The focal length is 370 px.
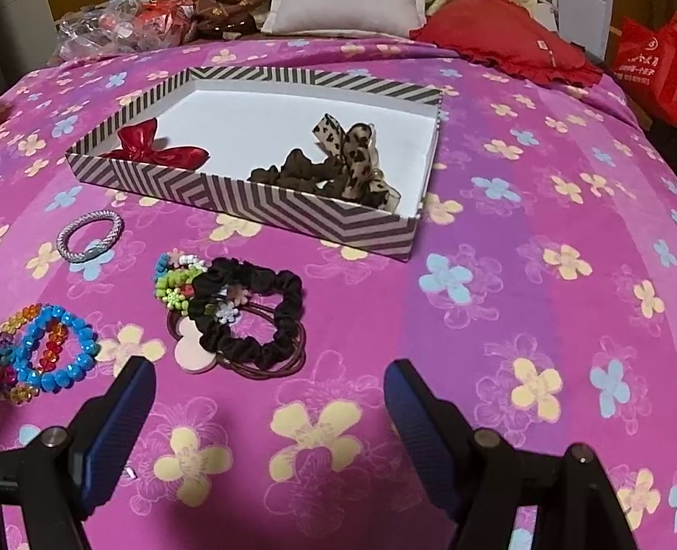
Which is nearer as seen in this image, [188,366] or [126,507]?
[126,507]

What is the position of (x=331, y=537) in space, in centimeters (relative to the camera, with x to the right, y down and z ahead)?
(0.3, 11.4, 13.0)

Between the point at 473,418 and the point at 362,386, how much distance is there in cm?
6.2

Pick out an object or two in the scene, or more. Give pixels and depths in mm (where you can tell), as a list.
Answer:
- striped box (259, 203): 236 mm
- red bow (145, 149): 290 mm
- bed (551, 192): 298 mm
- leopard-print bow (354, 156)
- black scrunchie (259, 317): 204 mm

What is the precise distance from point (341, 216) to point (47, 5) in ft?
5.607

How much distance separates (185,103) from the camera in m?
0.399

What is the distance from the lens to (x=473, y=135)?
35.5cm

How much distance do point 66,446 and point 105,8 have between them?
4.005 ft

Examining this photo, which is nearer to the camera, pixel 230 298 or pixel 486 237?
pixel 230 298

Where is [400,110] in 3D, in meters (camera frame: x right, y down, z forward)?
(0.074, -0.179, 0.372)

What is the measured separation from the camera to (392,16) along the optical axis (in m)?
0.709

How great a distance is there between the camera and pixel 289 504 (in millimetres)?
139

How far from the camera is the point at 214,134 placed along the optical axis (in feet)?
1.110

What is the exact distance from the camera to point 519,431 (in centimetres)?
16.3

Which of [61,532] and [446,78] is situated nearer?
[61,532]

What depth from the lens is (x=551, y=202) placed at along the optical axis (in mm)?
288

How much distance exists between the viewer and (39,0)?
31.76 inches

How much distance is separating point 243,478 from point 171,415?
0.050 meters
